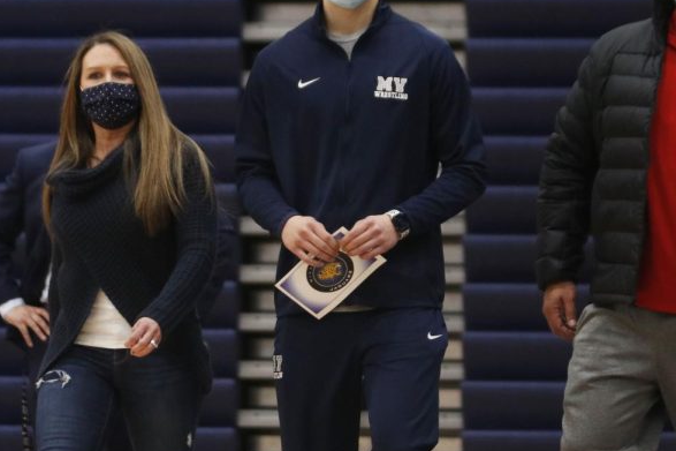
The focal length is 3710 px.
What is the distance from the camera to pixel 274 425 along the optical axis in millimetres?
16136

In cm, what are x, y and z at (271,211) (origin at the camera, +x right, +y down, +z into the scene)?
(-20, -4, 1082)

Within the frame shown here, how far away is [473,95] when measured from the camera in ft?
52.5

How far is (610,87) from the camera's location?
10559mm

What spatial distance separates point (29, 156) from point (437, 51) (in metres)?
3.31

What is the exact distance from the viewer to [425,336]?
10.7 metres

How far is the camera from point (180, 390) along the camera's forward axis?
11.4 m

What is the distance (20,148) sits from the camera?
16423 millimetres

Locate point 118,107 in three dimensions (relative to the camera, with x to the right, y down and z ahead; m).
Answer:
(-0.68, -0.36, 11.39)

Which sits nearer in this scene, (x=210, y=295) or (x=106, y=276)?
(x=106, y=276)

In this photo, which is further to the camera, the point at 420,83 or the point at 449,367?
the point at 449,367

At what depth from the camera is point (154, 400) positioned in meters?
11.2

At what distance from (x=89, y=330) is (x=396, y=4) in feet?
19.0

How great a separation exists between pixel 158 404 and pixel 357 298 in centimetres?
88

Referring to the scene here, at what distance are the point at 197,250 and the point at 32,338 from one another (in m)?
2.72

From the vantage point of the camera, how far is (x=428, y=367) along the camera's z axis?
10.6 meters

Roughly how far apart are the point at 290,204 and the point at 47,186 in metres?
0.90

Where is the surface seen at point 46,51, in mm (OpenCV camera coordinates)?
(-1295, -773, 16481)

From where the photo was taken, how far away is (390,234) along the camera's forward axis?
10.5m

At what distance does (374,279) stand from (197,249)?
2.55 feet

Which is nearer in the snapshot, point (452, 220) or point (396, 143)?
point (396, 143)
